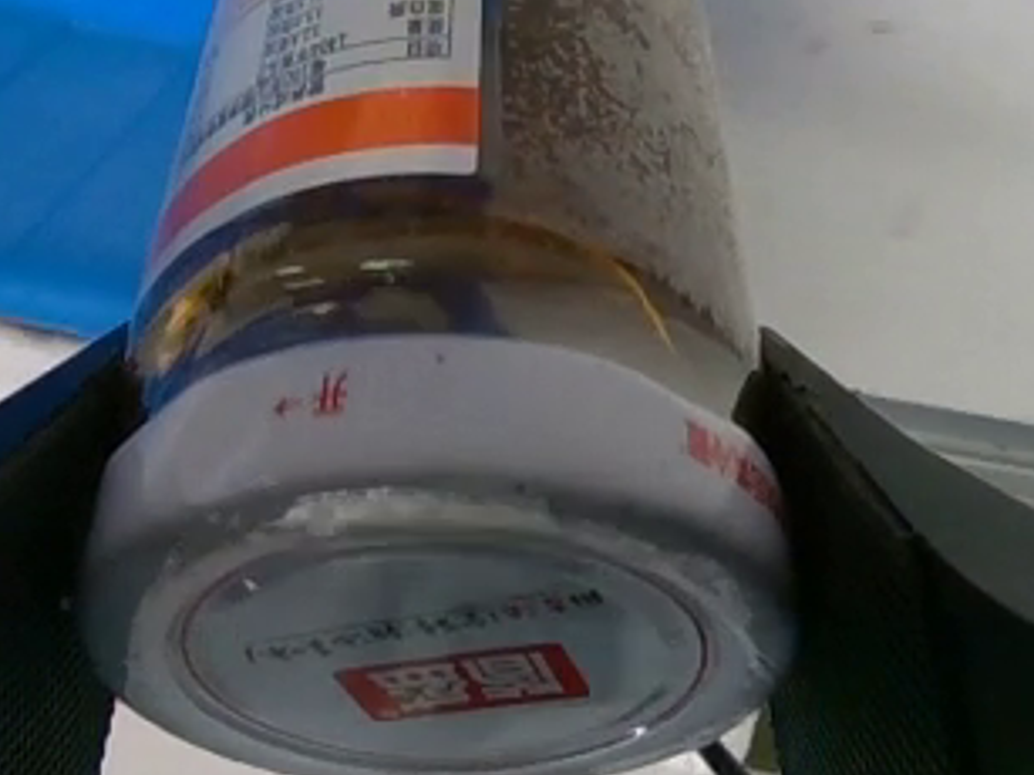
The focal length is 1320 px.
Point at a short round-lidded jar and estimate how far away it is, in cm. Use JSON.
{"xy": [446, 355], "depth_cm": 9.7}
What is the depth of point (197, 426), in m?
0.10
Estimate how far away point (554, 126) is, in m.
0.12
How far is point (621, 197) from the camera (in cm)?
11.5
